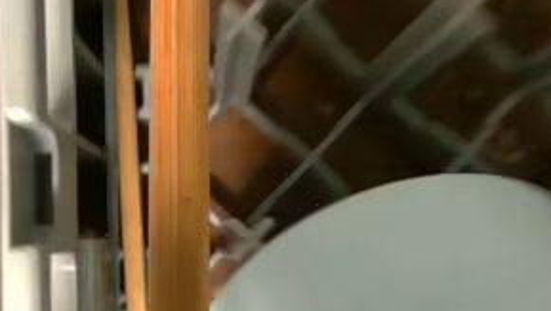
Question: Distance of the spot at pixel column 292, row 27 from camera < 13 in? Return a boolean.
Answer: True

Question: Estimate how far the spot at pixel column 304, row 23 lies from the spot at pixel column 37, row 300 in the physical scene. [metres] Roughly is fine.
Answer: Estimated: 0.15 m.

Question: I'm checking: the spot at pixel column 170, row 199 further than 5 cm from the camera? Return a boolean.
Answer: True

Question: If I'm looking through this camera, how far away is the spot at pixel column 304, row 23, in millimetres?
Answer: Maybe 236 mm.

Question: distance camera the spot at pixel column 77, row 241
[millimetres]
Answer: Looks like 171 mm.

